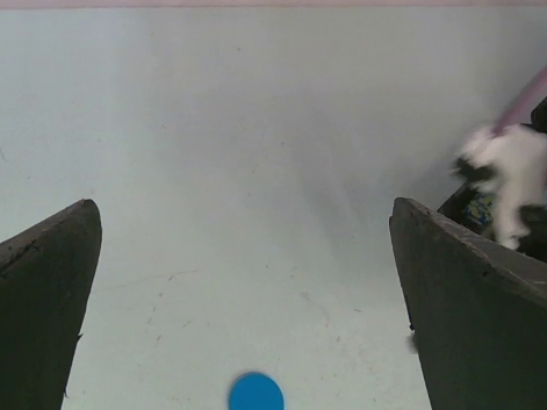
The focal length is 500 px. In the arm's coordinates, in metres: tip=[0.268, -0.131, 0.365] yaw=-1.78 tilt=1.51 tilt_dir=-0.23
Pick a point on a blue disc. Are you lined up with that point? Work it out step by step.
Blue disc: at (256, 404)
Where the gripper would land if lowered straight down: (174, 407)
Gap right in the picture ~ 0.072 m
Gap up in the picture ~ 0.004 m
Picture right, in the arm's axes = (cos(yaw), sin(yaw)) = (cos(-1.78), sin(-1.78)) = (-0.208, -0.978)
Picture up, in the arm's axes = (-sin(yaw), cos(yaw)) = (0.978, -0.208)
Move = gap right * picture right + gap up * picture up = 0.072 * (-0.208, -0.978) + 0.004 * (0.978, -0.208) = (-0.011, -0.071) m
New position = tip + move = (0.268, -0.131) + (-0.011, -0.071) = (0.257, -0.202) m
Distance to move = sqrt((-0.011)**2 + (-0.071)**2) = 0.072 m
Lined up (within 0.02 m)? 0.072 >= 0.02, so no
